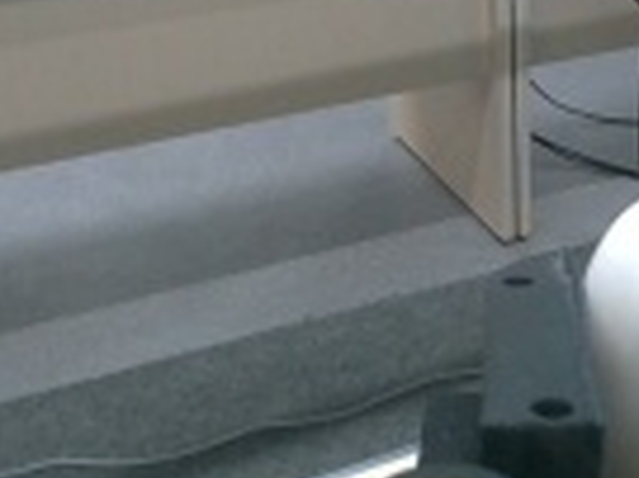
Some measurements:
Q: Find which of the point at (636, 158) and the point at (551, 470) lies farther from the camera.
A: The point at (636, 158).
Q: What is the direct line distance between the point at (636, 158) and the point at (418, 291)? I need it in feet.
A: 2.0 feet.
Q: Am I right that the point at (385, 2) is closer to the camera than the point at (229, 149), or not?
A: Yes.
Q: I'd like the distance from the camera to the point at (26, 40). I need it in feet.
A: 4.9 feet.
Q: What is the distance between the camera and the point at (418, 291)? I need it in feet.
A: 5.7 feet.
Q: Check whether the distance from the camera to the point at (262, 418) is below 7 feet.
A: Yes.
